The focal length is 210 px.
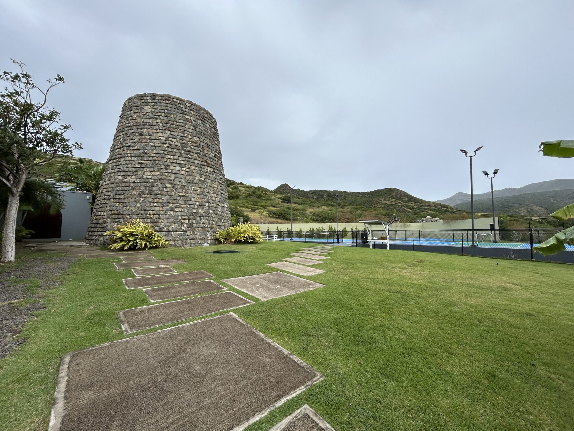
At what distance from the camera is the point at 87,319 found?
9.32 ft

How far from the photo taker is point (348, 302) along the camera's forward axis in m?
3.54

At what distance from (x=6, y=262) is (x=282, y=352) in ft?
29.3

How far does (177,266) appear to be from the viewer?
6324mm

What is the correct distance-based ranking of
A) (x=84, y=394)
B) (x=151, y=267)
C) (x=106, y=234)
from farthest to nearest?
(x=106, y=234) → (x=151, y=267) → (x=84, y=394)

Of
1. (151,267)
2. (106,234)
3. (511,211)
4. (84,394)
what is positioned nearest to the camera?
(84,394)

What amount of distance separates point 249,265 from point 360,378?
16.6 ft

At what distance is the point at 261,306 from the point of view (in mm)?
3340

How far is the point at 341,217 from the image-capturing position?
3809 centimetres

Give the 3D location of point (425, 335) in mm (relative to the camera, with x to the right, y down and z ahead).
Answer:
(1633, 1413, 2514)

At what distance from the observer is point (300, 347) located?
228 centimetres

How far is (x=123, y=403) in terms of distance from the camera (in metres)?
1.52

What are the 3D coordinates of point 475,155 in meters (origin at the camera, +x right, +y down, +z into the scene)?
(12.02, -3.86, 13.59)

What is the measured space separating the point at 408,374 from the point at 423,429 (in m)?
0.53

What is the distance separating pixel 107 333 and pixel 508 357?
4316mm

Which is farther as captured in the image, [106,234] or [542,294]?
[106,234]

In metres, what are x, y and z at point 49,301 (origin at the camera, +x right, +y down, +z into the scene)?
(-3.84, 1.39, 3.45)

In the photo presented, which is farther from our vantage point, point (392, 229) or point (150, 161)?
point (392, 229)

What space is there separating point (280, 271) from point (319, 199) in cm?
6255

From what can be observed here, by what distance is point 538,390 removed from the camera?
1693 mm

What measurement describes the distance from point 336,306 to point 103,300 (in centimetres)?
384

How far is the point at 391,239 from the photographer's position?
67.4 ft
